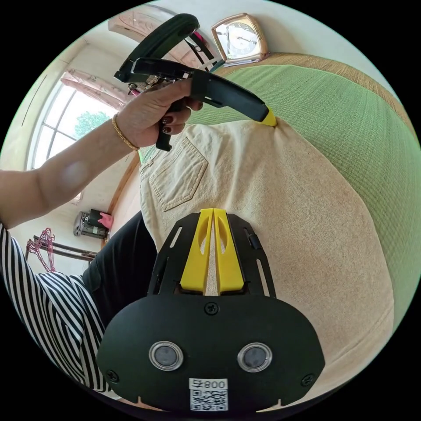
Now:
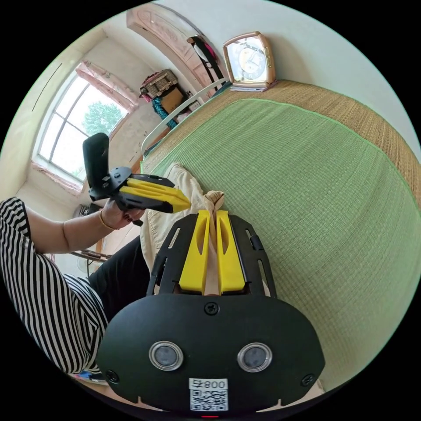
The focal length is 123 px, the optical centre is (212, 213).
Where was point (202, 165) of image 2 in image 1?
[210, 120]
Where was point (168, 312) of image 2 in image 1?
on the gripper
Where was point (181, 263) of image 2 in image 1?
on the gripper
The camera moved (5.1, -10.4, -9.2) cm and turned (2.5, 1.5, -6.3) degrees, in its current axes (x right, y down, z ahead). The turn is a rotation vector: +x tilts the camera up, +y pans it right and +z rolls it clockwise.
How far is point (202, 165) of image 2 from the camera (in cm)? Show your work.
In image 1: (210, 120)
Lens distortion: too large to triangulate
Estimated depth ≈ 42.3 cm
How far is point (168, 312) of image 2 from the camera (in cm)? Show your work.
In image 1: it moves with the camera, so can't triangulate
Estimated depth ≈ 4.2 cm
